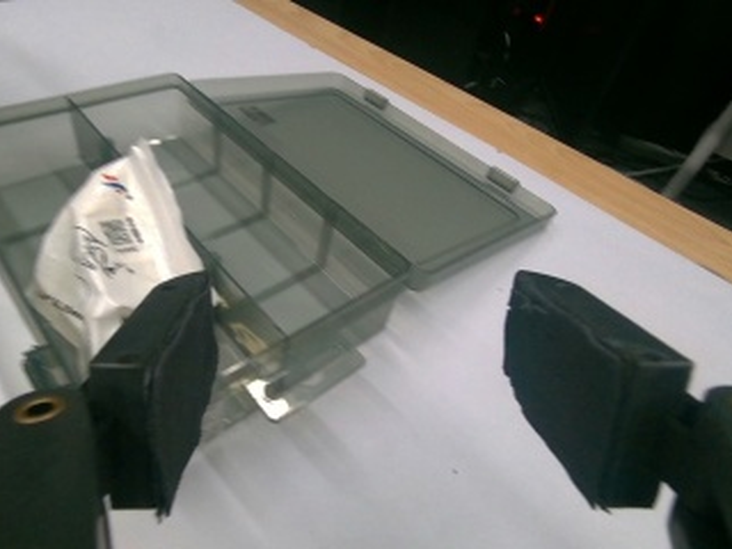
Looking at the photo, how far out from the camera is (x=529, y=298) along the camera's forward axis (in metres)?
0.090

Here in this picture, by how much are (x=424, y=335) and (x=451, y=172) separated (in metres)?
0.139

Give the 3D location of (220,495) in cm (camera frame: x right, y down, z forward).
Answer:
(-5.0, 7.7, 16.8)

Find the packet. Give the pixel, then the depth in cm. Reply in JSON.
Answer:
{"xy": [113, 245], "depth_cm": 18.3}

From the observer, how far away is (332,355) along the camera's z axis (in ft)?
0.713

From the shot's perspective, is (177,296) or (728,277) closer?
(177,296)

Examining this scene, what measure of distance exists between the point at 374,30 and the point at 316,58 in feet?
3.836

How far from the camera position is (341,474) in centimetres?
18.2

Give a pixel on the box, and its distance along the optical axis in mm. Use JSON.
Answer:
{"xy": [314, 229], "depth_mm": 244}

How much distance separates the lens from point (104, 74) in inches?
13.77

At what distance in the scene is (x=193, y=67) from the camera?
382mm

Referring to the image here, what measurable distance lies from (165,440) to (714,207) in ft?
6.594

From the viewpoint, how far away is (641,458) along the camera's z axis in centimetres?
7.3

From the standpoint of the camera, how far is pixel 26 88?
1.045ft

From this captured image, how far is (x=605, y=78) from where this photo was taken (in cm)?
139.0

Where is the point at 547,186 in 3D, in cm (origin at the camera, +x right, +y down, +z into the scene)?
(12.1, -5.9, 34.6)

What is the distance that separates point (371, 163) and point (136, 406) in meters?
0.280

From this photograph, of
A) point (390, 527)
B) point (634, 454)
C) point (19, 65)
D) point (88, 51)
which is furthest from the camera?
point (88, 51)

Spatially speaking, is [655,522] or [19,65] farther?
[19,65]
